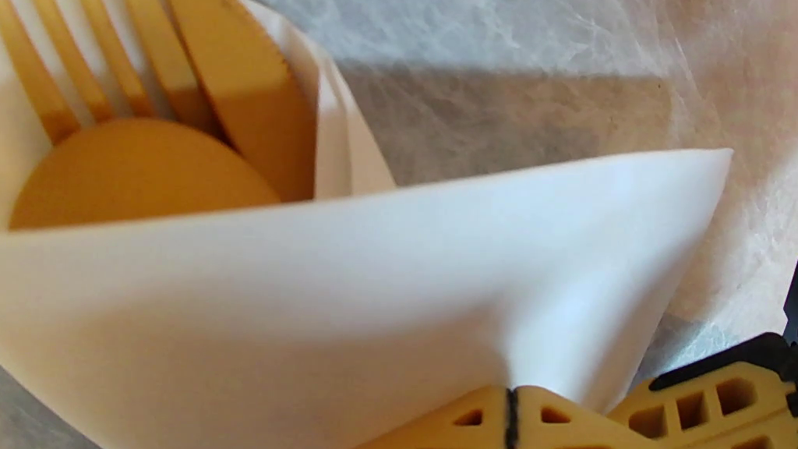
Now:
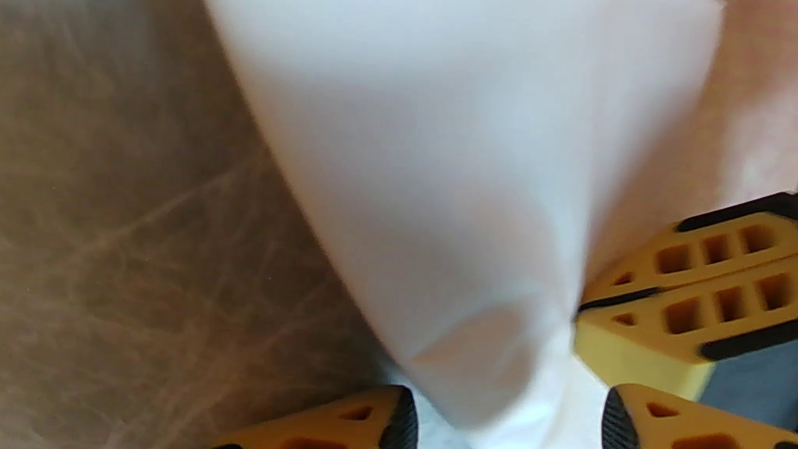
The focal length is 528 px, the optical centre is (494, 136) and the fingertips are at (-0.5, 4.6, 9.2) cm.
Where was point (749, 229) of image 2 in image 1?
[726, 384]
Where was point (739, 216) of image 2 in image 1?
[716, 368]
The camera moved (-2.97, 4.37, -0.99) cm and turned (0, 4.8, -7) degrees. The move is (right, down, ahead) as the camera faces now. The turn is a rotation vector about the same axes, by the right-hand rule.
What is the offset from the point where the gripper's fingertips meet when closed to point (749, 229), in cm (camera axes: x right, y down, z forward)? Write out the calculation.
Same point in image 1: (726, 384)
Lens distortion: too large to triangulate
Depth ≈ 12.8 cm
Right of the camera ≈ 6.9 cm
Down from the camera ≈ 2.5 cm
From the fingertips = (right, down, depth) − fingertips = (6.9, 2.5, 12.8) − (-0.5, 4.6, 9.2) = (7.4, -2.1, 3.6) cm
If I closed now, would that point be between the fingertips? no
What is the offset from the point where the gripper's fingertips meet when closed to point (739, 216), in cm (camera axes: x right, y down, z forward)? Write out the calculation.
Same point in image 1: (716, 368)
Lens distortion: too large to triangulate
Depth ≈ 13.4 cm
Right of the camera ≈ 6.9 cm
Down from the camera ≈ 2.2 cm
From the fingertips = (right, down, depth) − fingertips = (6.9, 2.2, 13.4) − (-0.5, 4.6, 9.2) = (7.4, -2.4, 4.2) cm
If I closed now, would that point be between the fingertips? no
